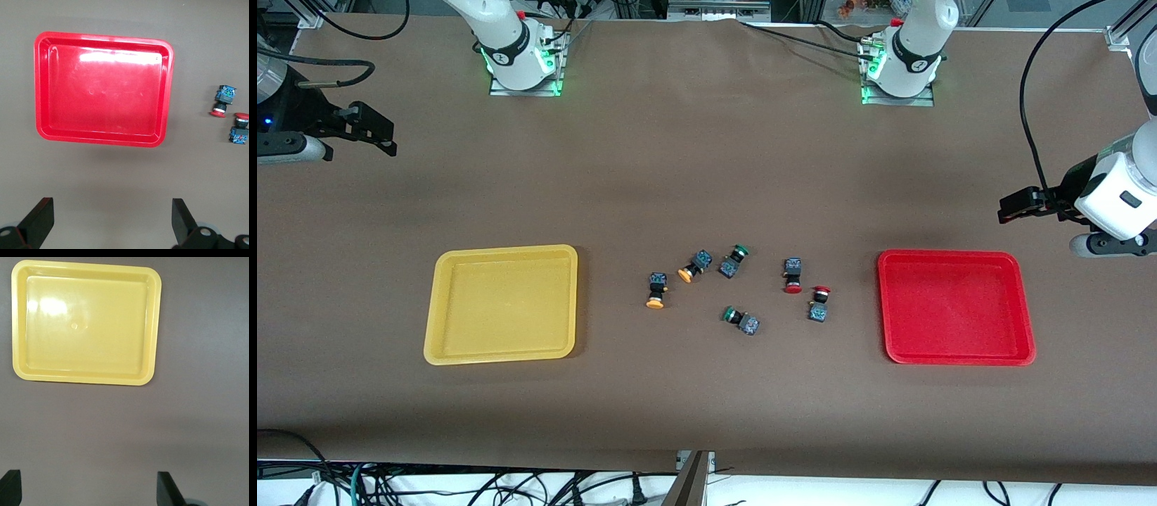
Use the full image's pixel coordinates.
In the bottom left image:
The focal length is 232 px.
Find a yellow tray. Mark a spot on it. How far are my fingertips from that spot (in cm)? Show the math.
Where the fingertips would meet: at (91, 476), depth ≈ 16.4 cm
Yellow tray: at (86, 323), depth ≈ 55.2 cm
Forward = object depth − fingertip depth = 55.2 − 16.4 = 38.8 cm
Right of the fingertips ≈ -3.8 cm
Down from the fingertips ≈ -22.4 cm
Straight-line distance = √(forward² + right² + down²) = √(38.8² + (-3.8)² + (-22.4)²) = 45.0 cm
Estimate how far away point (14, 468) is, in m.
0.615
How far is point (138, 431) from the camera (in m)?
0.601
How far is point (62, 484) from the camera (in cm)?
62.5
